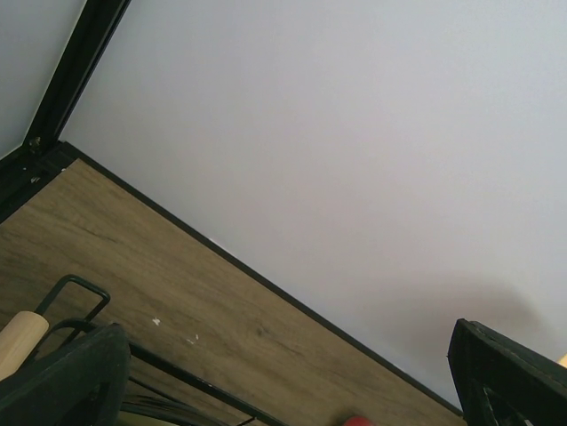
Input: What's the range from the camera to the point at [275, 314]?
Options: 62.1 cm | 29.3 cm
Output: 62.1 cm
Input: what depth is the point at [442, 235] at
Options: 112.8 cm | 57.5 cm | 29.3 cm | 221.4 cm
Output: 57.5 cm
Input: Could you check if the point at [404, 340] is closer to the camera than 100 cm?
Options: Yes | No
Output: Yes
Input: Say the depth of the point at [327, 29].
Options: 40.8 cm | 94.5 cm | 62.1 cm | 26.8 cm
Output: 40.8 cm
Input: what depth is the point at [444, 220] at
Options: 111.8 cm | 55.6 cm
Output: 55.6 cm
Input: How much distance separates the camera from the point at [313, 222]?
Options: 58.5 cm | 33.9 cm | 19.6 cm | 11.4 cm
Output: 58.5 cm
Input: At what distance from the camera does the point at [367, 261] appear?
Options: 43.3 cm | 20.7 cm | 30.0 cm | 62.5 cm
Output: 62.5 cm
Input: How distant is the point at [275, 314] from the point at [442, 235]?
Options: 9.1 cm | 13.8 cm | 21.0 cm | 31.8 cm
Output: 31.8 cm
